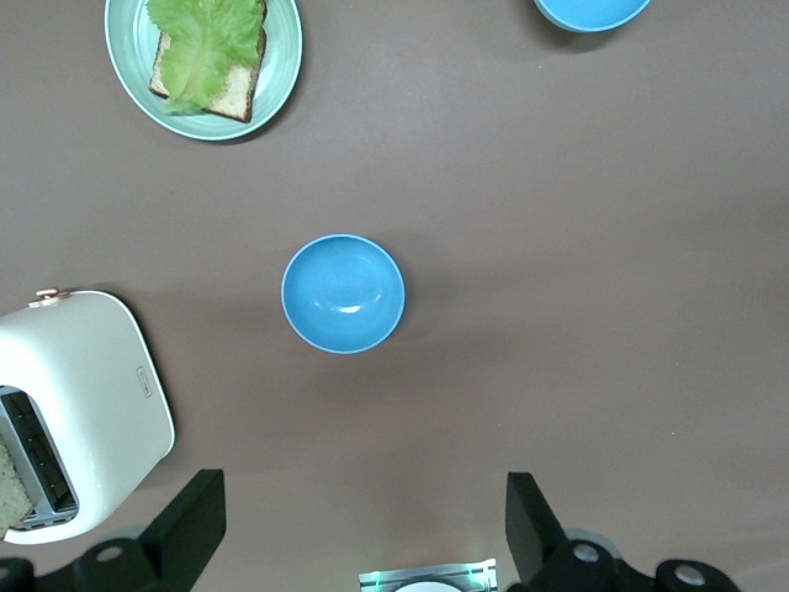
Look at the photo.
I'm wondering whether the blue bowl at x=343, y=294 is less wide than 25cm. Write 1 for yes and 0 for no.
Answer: 1
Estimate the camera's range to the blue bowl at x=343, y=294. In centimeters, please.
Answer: 56.4cm
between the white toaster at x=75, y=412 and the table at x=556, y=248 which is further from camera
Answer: the table
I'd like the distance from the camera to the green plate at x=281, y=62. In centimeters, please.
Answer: 50.2cm
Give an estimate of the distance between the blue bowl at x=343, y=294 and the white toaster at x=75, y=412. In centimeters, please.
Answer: 29.0cm
